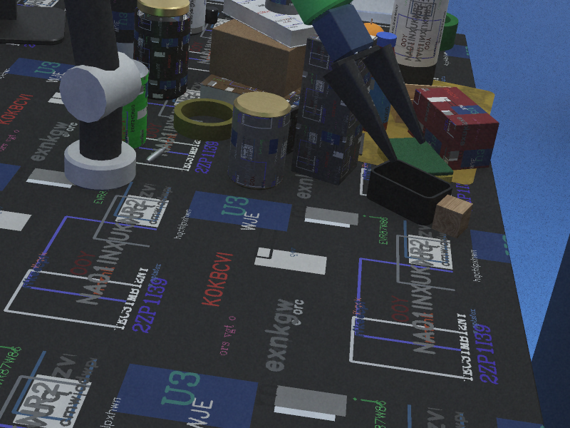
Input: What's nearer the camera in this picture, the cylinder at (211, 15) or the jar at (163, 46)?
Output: jar
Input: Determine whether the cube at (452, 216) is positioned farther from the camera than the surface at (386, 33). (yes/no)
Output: No.
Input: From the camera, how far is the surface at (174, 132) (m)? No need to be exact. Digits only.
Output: 1.4
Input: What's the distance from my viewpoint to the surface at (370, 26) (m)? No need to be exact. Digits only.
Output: 1.7
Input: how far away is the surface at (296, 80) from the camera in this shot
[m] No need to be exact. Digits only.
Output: 1.4
